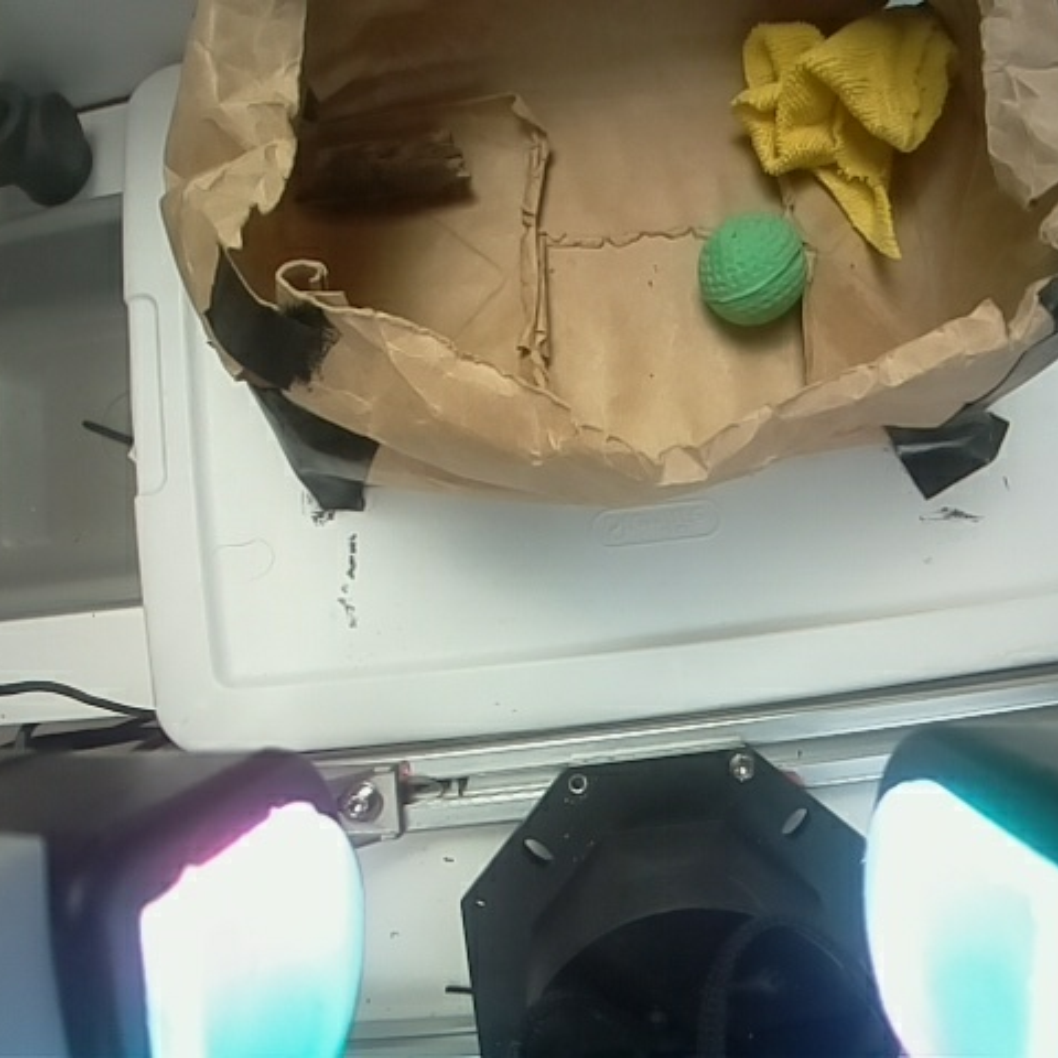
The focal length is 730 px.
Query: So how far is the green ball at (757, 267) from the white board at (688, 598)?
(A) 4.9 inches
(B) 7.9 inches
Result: A
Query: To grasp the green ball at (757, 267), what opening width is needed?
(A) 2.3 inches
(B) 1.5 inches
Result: B
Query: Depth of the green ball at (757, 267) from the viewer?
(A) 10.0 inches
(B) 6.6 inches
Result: A
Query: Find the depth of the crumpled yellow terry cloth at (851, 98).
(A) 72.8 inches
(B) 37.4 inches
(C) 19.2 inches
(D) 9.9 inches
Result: D
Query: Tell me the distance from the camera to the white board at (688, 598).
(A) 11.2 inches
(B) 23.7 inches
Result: A
